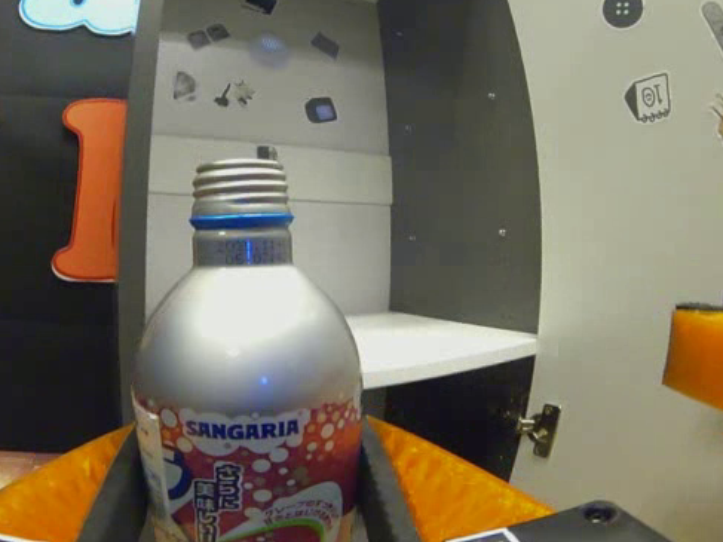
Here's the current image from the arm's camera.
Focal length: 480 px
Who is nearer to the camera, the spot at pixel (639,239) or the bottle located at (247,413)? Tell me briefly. The bottle located at (247,413) is closer.
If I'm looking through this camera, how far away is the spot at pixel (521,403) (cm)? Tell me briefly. Estimated at 42.1 centimeters.
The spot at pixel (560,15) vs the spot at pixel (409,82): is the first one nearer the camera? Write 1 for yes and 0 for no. 1
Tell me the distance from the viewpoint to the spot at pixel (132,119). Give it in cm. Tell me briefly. About 21.5 centimeters.
